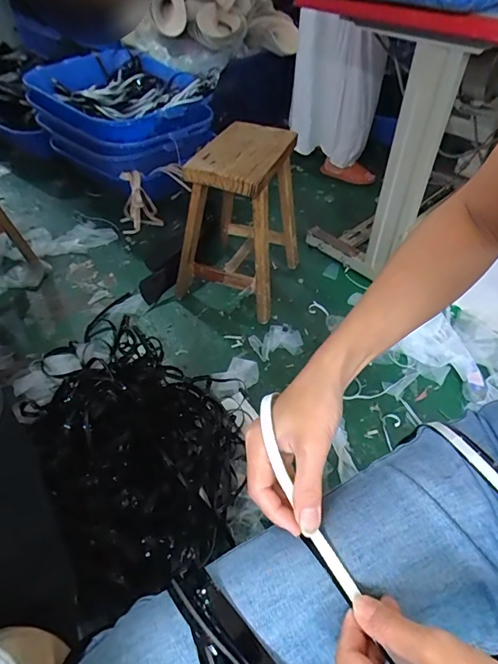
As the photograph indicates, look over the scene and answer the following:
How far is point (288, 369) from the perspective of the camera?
1.156 metres

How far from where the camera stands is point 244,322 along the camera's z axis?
1.255 meters

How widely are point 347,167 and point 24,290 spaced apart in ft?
4.480

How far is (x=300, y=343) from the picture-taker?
3.973 feet

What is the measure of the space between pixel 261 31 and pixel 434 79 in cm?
121.2

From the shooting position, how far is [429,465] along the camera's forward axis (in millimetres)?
341

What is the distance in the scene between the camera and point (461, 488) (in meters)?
0.320

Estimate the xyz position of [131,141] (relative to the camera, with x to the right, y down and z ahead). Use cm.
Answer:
(-39.0, -63.4, 140.3)

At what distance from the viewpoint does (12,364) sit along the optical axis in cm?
115.7

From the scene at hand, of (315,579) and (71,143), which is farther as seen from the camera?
(71,143)

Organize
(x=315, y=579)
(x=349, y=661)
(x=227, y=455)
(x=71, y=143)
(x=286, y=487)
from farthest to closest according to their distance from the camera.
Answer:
(x=71, y=143) > (x=227, y=455) > (x=286, y=487) > (x=315, y=579) > (x=349, y=661)

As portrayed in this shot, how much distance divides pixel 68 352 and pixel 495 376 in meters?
1.146

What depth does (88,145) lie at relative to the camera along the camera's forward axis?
1.526m

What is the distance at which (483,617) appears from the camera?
0.291m

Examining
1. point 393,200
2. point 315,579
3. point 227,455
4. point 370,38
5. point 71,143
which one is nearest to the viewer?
point 315,579

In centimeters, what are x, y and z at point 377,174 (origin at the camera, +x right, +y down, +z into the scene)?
(56.5, -69.2, 185.3)

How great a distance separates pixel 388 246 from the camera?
1254 millimetres

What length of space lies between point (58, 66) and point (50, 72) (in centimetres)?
4.3

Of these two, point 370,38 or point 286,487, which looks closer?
point 286,487

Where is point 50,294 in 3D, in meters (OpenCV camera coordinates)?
(-0.633, -0.119, 1.344)

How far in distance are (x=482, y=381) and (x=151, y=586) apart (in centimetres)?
92.7

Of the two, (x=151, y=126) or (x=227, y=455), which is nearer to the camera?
(x=227, y=455)

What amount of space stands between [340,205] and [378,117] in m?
0.376
